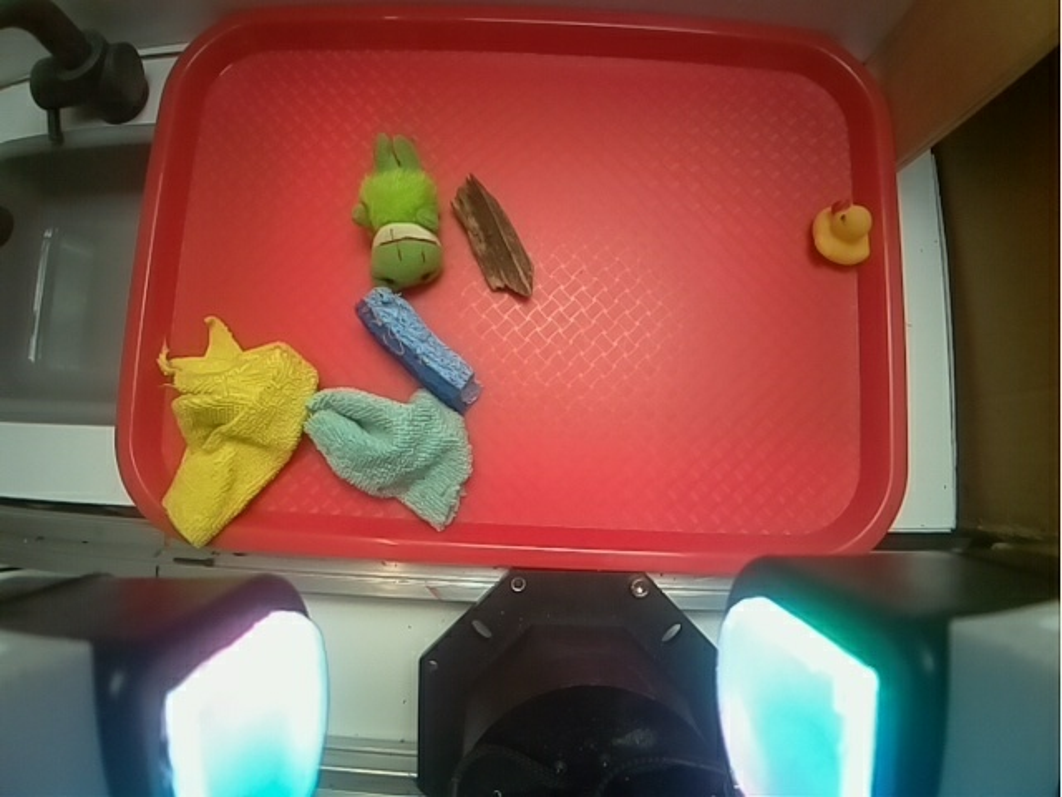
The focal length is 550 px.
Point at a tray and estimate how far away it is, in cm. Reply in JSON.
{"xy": [697, 432], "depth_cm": 28.2}
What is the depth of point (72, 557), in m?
0.292
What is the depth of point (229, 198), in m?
0.295
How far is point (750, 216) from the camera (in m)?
0.290
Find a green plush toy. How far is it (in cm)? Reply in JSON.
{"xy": [395, 210], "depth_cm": 26.3}
